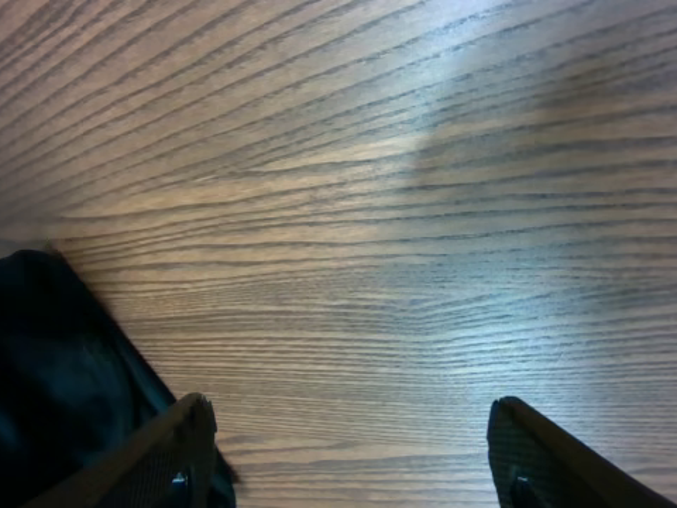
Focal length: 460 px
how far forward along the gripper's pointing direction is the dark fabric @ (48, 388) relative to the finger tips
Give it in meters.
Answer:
0.140
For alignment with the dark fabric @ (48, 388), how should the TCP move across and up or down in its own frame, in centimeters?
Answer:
left: 18.1, then down: 11.7
